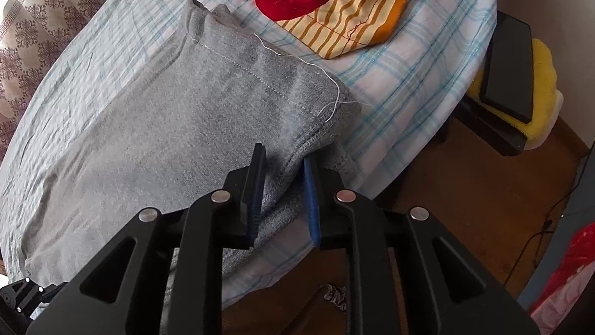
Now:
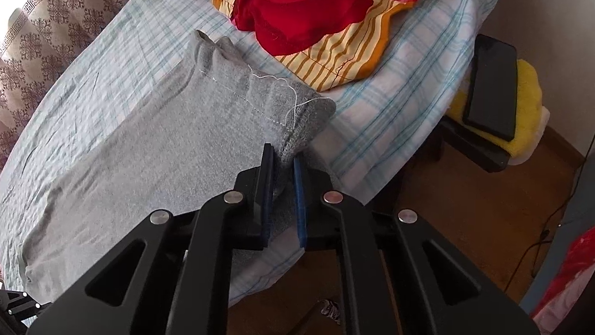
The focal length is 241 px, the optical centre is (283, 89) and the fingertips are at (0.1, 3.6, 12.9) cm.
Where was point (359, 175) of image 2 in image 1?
[377, 157]
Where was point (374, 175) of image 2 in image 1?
[392, 156]
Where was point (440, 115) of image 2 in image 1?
[464, 89]
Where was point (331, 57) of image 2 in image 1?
[341, 20]
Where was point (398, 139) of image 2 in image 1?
[418, 115]
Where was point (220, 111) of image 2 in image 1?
[215, 82]
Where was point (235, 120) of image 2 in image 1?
[236, 95]
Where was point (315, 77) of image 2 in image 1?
[323, 42]
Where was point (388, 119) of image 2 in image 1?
[409, 91]
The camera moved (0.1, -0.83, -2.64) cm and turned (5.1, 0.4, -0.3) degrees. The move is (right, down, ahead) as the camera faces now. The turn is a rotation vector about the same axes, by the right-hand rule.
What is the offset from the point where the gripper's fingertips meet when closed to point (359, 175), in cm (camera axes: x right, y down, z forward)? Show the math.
In image 1: (377, 157)
Lens distortion: too large to triangulate
Depth ≈ 14.7 cm
Right of the camera ≈ 5.1 cm
Down from the camera ≈ 5.8 cm
From the fingertips = (right, down, depth) - fingertips = (5.1, 5.8, 14.7) - (0.1, 3.6, 12.9) = (5.0, 2.2, 1.8) cm
Between the fingers? no
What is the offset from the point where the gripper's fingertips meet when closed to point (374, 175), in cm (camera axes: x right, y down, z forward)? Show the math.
In image 1: (392, 156)
Lens distortion: noticeable, but triangulation still works here
Without the rotation = (392, 156) rotated by (-5.1, -0.4, 0.3) degrees = (393, 180)
Disparity in x = 393 - 374 = 19 px
Pixels from centre = 393 - 283 = 110 px
Depth = (focal length × move right - pixels from centre × move ahead) / disparity = (241 × 0.1 - 110 × (-2.64)) / 19 = (24.1 - (-290.4)) / 19 = 314.5 / 19 = 16.6 cm
Right of the camera ≈ 6.9 cm
Down from the camera ≈ 6.5 cm
From the fingertips = (right, down, depth) - fingertips = (6.9, 6.5, 16.6) - (0.1, 3.6, 12.9) = (6.8, 2.9, 3.7) cm
Between the fingers? no
